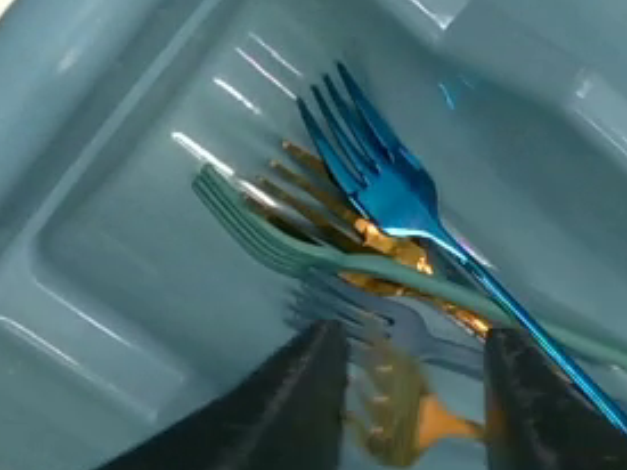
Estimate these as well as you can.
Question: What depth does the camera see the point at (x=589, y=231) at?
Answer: 0.267 m

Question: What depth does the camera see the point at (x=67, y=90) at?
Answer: 0.182 m

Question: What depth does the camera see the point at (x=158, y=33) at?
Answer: 0.201 m

